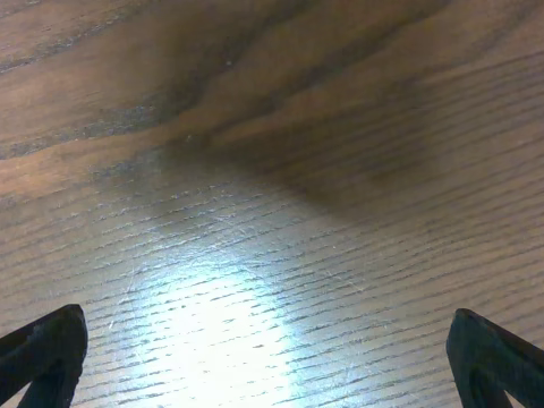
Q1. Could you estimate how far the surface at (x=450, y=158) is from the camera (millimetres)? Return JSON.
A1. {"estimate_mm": 137}

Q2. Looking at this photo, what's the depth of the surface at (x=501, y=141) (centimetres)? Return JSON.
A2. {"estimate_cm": 13.5}

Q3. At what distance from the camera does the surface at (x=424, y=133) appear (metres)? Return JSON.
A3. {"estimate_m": 0.135}

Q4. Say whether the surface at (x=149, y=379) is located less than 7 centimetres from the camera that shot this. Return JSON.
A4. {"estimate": false}

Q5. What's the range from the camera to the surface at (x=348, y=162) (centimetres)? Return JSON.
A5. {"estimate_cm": 13.7}

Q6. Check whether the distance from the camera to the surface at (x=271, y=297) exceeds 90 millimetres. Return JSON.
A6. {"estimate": true}

